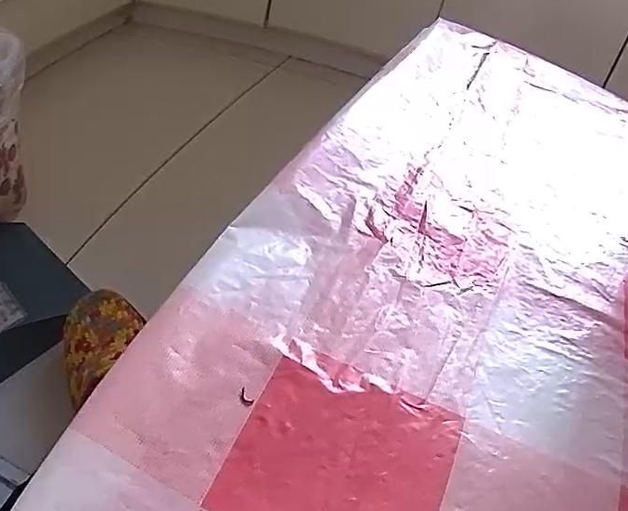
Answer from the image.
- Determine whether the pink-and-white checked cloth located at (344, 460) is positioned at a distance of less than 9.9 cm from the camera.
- Nope.
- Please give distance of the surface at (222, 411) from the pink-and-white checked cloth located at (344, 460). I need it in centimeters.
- 3.3 cm.
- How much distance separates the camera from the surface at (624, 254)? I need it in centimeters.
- 23.1 cm.
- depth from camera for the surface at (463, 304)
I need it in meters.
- 0.185 m.
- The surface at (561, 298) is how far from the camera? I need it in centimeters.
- 19.9 cm.
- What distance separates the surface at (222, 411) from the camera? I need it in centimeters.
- 13.8 cm.
